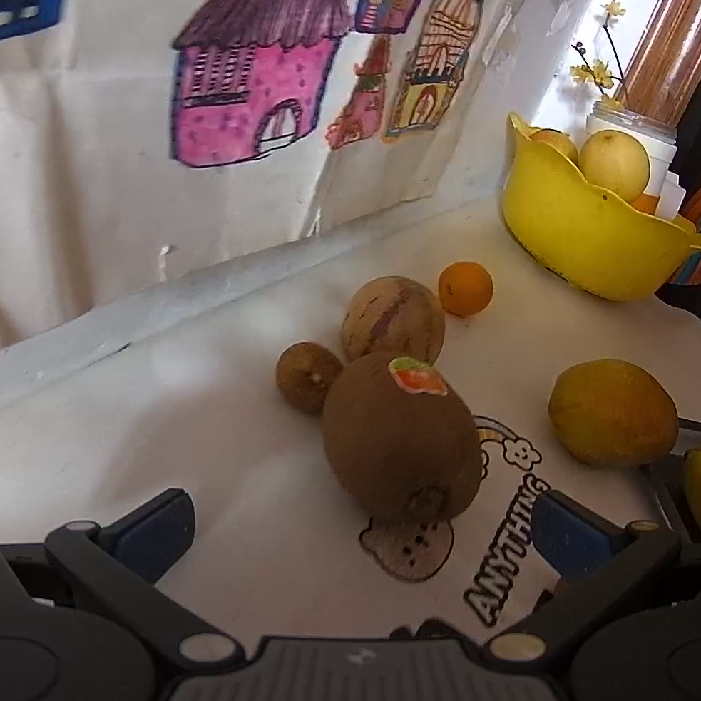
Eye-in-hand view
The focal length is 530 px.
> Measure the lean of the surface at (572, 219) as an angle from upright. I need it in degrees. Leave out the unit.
20
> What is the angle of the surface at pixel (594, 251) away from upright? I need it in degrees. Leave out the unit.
20
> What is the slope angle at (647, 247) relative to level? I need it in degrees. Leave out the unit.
70
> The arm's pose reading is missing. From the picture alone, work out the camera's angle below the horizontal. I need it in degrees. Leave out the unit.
36
